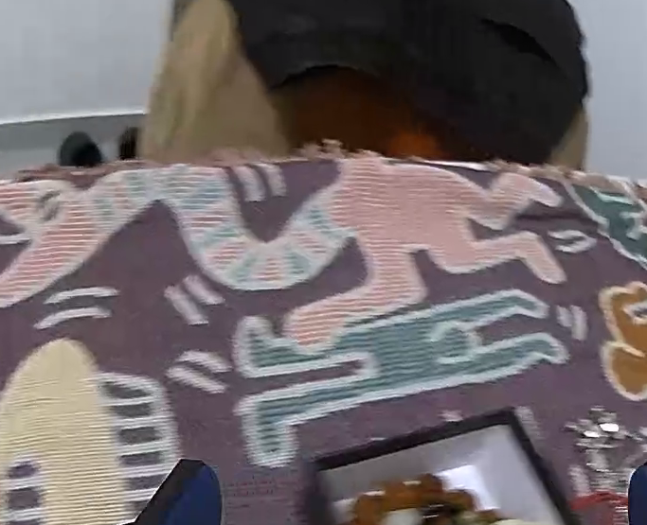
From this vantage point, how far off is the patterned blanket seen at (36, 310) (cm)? 32.3 cm from the camera.
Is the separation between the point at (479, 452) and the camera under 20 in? yes
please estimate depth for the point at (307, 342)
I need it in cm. I'd estimate 34.4 cm.
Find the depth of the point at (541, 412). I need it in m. That's 0.335 m.
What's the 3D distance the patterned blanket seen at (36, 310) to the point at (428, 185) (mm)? Estimated: 299 mm.
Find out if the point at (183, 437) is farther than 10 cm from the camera yes
